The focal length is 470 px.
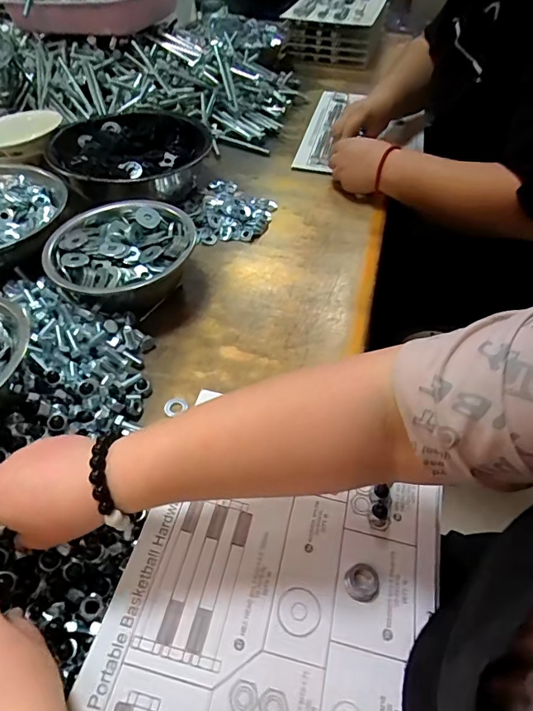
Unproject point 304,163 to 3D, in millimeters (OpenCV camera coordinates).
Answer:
(68, -339, 829)

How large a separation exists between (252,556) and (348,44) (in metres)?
1.354

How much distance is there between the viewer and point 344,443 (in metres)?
0.275

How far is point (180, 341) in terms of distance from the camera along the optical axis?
53.7 cm

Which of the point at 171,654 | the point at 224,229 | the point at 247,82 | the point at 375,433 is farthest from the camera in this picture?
the point at 247,82

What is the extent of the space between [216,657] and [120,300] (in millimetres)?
370

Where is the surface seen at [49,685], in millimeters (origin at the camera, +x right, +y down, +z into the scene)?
(-119, 182, 259)

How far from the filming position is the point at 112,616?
0.322 metres

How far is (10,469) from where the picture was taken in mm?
317

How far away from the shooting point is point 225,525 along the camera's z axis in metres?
0.368

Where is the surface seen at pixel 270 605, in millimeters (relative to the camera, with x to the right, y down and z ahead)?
(3, 178, 334)

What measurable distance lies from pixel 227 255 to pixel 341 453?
0.427 metres

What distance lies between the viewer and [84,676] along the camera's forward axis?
0.978 ft

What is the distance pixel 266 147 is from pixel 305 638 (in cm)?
81.3

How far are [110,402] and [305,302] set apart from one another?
0.878ft

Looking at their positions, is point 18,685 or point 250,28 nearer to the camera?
point 18,685

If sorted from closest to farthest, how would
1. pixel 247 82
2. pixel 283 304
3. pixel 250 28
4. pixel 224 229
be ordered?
pixel 283 304, pixel 224 229, pixel 247 82, pixel 250 28

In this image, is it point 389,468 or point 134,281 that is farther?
point 134,281

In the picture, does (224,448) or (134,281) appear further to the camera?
(134,281)

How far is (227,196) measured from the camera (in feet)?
2.400

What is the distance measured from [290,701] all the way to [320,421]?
0.184 meters

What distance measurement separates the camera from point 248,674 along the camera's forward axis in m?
0.306

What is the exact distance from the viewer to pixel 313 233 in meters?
0.694
